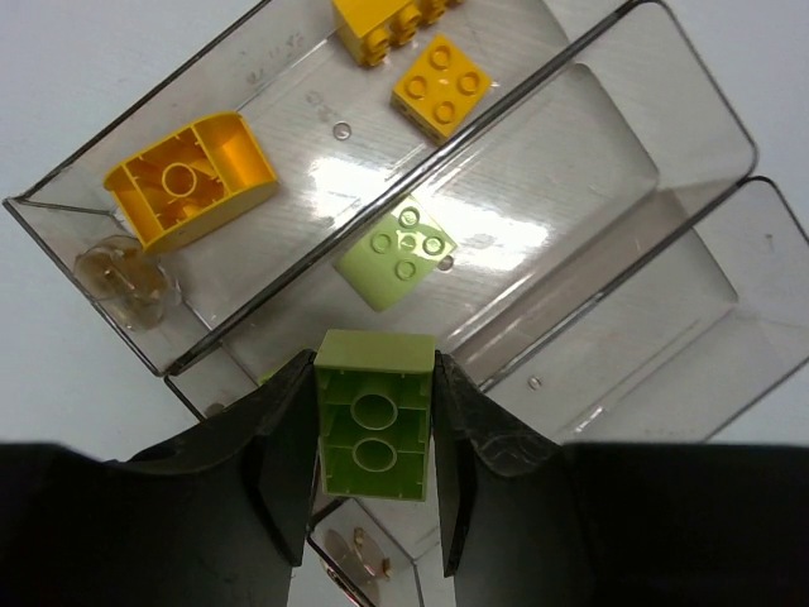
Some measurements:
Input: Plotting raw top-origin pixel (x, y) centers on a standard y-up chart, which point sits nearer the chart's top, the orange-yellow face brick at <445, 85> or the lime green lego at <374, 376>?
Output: The lime green lego
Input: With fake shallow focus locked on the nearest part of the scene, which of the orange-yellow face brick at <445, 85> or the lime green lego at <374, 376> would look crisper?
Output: The lime green lego
